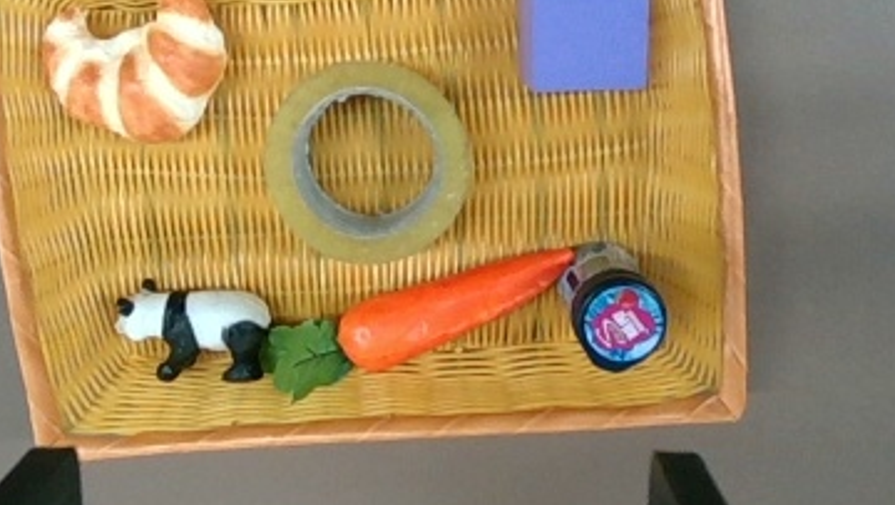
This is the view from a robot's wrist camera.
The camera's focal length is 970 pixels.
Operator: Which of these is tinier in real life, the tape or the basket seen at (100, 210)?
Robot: tape
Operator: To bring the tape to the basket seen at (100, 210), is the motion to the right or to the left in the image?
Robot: left
